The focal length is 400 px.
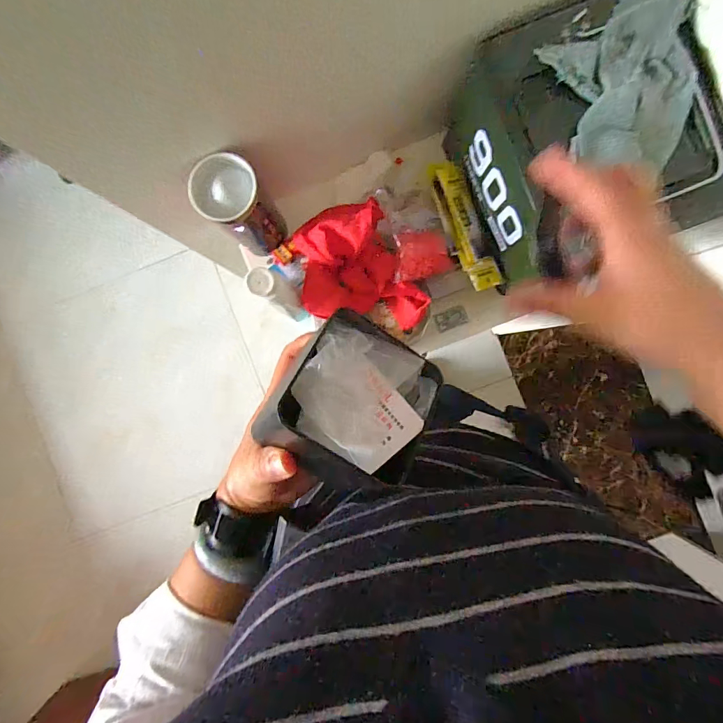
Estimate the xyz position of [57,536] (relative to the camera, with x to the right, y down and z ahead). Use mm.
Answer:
(-1192, 679, 1548)

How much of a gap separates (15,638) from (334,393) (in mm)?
1996

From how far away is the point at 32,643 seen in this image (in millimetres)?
1474

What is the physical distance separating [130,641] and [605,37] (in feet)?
2.12

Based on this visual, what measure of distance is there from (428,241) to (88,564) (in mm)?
1946

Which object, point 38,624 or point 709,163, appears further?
point 38,624

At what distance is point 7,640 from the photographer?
1415mm

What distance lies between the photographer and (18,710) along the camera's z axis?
4.621 ft

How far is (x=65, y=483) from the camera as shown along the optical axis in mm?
1443

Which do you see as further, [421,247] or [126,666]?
[421,247]

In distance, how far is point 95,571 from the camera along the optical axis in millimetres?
1673

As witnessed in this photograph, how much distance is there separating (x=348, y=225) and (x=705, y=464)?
0.37 m

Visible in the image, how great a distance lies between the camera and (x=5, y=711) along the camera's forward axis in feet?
4.47

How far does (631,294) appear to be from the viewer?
227 millimetres

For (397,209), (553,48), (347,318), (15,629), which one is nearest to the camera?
(347,318)

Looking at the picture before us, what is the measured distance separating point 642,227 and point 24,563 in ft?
6.82

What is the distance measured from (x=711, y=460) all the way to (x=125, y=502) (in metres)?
1.91

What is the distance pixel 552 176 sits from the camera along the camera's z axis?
24.9cm

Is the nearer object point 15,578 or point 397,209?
point 397,209

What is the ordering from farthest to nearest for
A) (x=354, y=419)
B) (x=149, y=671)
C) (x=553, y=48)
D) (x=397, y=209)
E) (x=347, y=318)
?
(x=397, y=209), (x=553, y=48), (x=149, y=671), (x=347, y=318), (x=354, y=419)

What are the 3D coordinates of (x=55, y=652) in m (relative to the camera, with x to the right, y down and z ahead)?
(-1.180, 1.112, 1.534)

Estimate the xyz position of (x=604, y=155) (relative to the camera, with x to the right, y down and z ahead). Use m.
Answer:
(0.219, -0.188, 0.363)

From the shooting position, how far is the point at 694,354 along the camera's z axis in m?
0.23
